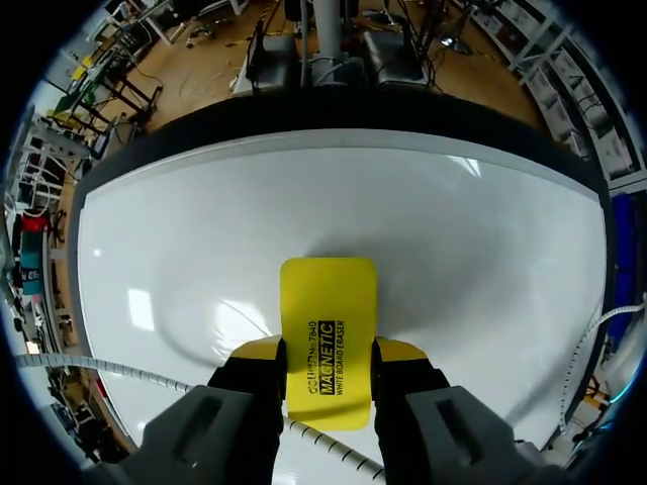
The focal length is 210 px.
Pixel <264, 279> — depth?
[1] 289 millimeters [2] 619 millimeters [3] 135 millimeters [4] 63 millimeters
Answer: [3] 135 millimeters
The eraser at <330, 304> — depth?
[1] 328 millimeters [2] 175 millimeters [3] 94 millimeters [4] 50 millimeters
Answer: [3] 94 millimeters
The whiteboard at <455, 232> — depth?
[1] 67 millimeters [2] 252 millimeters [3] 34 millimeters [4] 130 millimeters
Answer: [4] 130 millimeters
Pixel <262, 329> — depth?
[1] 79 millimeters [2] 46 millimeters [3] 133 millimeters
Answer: [3] 133 millimeters
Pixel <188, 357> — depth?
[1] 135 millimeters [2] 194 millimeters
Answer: [1] 135 millimeters
